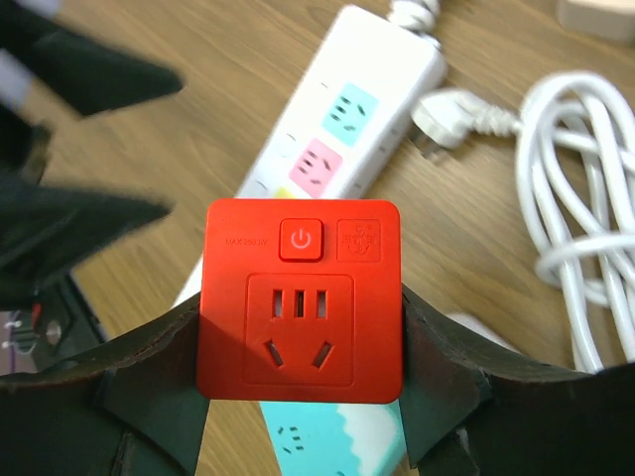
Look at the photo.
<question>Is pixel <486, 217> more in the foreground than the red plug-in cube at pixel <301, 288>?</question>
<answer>no</answer>
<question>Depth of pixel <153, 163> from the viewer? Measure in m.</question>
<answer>0.408 meters</answer>
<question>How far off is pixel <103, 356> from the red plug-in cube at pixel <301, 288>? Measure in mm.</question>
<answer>52 millimeters</answer>
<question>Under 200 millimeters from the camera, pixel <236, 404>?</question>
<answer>no</answer>
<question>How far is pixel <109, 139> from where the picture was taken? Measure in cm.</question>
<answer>45.3 centimeters</answer>
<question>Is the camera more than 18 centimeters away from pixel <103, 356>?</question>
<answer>no</answer>
